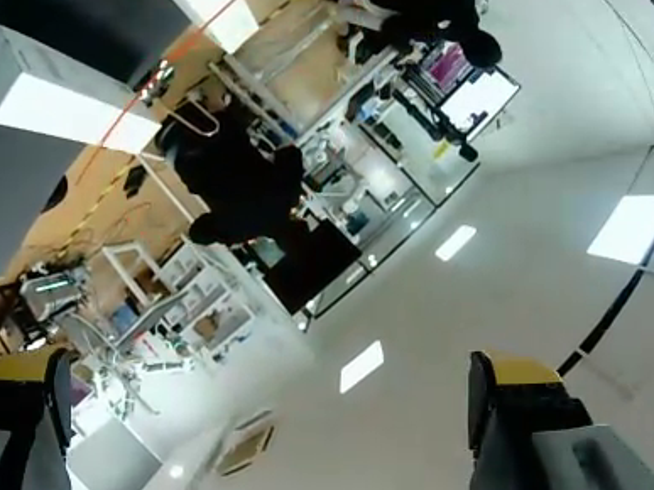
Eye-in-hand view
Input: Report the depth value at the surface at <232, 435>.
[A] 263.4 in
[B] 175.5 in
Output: [B] 175.5 in
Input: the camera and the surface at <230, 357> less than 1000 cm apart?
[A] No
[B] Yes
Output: [B] Yes
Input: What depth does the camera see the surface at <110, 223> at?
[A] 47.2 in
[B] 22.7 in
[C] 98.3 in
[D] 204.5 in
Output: [C] 98.3 in
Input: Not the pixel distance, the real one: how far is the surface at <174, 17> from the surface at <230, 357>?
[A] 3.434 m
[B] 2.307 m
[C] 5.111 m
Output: [C] 5.111 m
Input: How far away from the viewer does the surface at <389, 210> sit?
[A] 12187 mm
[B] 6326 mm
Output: [B] 6326 mm
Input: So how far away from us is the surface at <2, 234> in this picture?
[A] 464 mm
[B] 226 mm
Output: [A] 464 mm
